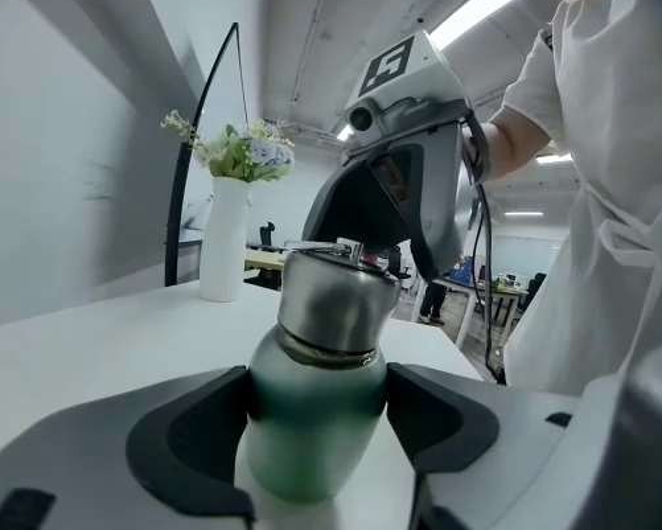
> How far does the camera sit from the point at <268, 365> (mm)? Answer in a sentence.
The point at <268, 365> appears at a camera distance of 87 mm.
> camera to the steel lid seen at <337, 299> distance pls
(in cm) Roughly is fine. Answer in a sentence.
Relative to the camera, the steel lid seen at <337, 299> sits at a depth of 8 cm.
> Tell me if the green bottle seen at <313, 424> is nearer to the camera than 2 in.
No
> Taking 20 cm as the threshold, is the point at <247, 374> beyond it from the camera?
No
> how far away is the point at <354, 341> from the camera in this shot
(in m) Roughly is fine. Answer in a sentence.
In camera coordinates, the point at <354, 341> has a depth of 0.09 m.
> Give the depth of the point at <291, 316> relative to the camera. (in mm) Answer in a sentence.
From the lens, the point at <291, 316> is about 88 mm away.
